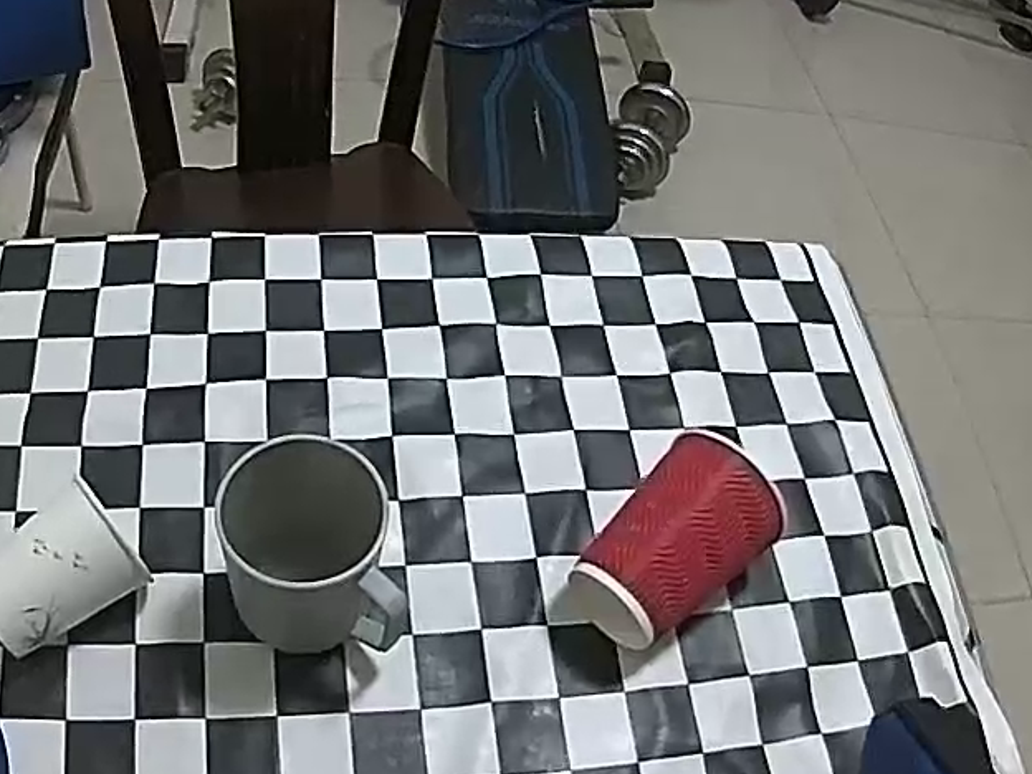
Input: With the grey mug as reference, answer right or left: where is the red ribbed cup in the image?
Output: right
Input: Is the width of the grey mug small enough for fingers that open to 0.17 m? Return a boolean.
Output: true
